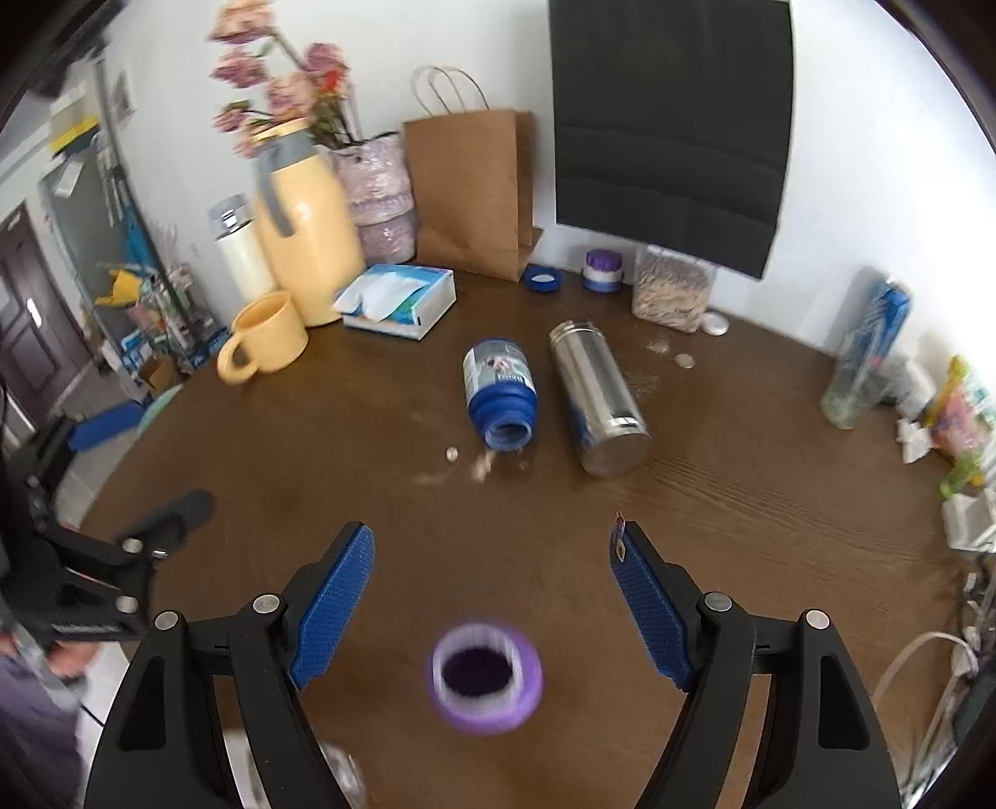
Question: Guess the length of the blue jar at (499, 386).
Answer: 10.6 centimetres

Question: Check whether the blue jar at (499, 386) measures more than 10 centimetres from side to side.
Answer: no

Question: How far is the brown paper bag from where the picture was taken?
Answer: 44.8 centimetres

